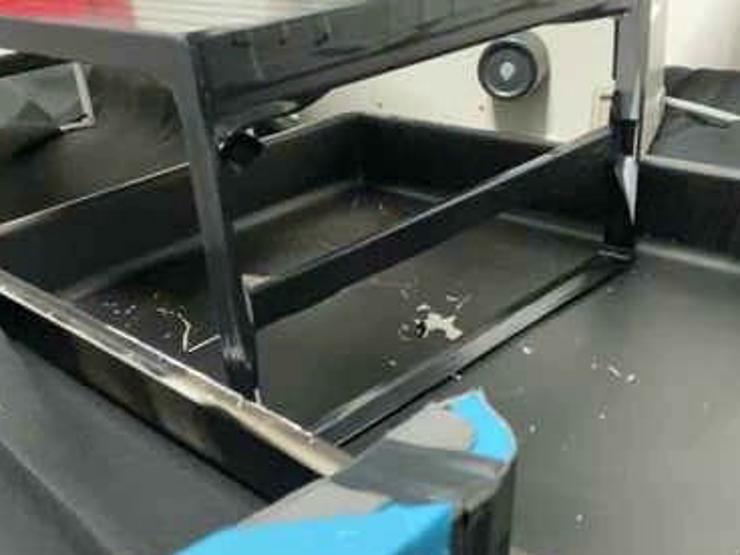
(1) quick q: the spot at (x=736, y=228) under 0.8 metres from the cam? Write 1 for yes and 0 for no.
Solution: 1
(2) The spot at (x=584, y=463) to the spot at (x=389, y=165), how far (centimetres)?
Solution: It comes to 31.0 centimetres.
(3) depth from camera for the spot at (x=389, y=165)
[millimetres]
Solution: About 590 millimetres.
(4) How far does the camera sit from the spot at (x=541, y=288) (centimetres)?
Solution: 43.6 centimetres, roughly.
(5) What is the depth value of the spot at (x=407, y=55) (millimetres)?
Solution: About 310 millimetres from the camera.
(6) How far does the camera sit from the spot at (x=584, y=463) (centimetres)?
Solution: That's 32.1 centimetres.
